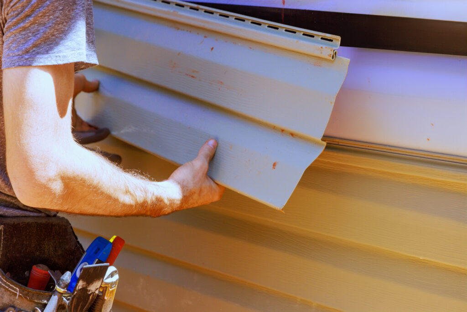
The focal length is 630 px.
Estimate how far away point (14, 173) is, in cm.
86.5
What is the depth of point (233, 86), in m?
1.10
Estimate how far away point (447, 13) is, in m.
0.98
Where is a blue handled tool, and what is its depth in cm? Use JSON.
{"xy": [91, 258], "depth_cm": 101.8}
